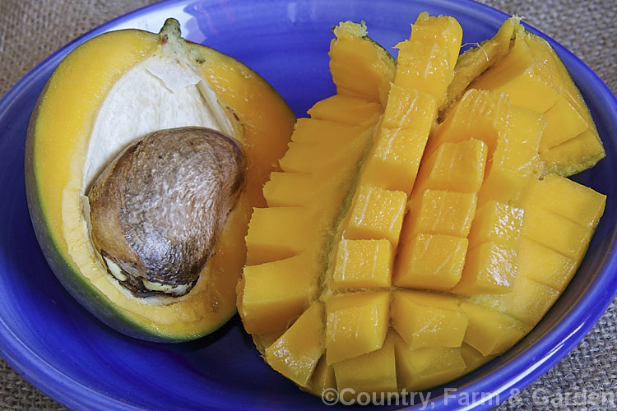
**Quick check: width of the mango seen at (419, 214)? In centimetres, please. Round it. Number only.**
8

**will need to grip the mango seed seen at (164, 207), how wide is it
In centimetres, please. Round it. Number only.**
4

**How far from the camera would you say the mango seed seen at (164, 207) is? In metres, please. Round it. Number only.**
0.27

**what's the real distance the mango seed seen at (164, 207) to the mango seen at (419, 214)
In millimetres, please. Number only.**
75

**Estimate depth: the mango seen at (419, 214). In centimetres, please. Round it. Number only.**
25

